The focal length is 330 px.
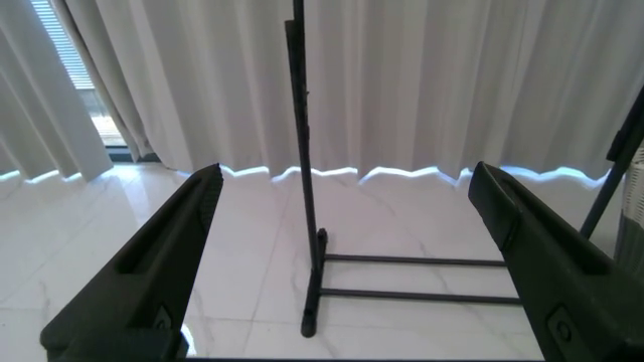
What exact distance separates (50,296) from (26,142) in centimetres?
95.9

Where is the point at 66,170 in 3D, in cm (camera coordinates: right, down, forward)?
(-126.2, -6.0, 159.5)

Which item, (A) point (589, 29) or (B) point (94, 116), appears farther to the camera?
(B) point (94, 116)

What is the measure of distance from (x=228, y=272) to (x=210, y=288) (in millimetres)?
77

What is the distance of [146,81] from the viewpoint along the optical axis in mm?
1422

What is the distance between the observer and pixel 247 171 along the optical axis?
1.591m

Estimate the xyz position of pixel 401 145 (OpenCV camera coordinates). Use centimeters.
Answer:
(36.4, -16.8, 146.9)

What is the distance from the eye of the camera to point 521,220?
16.1 centimetres

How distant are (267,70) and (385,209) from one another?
749 mm

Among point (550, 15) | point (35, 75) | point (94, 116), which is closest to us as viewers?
point (550, 15)

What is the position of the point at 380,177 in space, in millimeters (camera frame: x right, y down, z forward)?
(277, -23, 1519)

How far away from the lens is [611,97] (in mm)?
1264

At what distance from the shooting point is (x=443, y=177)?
149.4 cm

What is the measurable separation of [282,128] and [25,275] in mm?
1067

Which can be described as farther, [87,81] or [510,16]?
[87,81]

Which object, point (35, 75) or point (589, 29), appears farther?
point (35, 75)

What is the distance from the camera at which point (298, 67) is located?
0.659m

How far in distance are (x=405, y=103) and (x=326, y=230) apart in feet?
2.055

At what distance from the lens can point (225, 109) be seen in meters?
1.438

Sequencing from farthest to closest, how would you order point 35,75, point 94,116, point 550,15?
point 94,116
point 35,75
point 550,15

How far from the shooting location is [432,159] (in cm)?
150.6

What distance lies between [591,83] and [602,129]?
0.206m

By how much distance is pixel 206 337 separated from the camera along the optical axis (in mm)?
881
